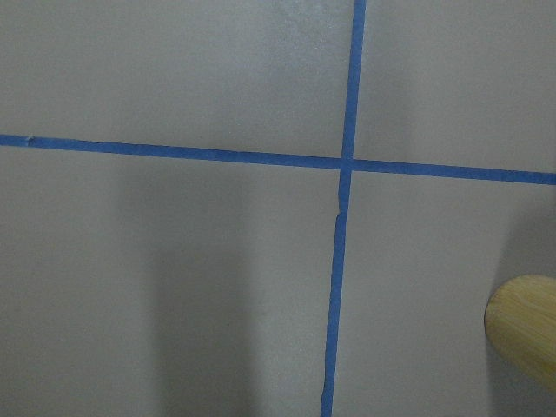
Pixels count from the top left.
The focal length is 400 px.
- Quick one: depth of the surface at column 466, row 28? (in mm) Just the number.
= 345
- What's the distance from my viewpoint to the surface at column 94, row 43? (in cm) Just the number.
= 35.7
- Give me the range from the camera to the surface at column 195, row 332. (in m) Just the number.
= 0.361
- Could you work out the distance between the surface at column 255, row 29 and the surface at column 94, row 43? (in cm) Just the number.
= 14.4
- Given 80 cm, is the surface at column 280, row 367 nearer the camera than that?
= yes
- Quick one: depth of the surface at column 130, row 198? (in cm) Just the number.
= 35.9
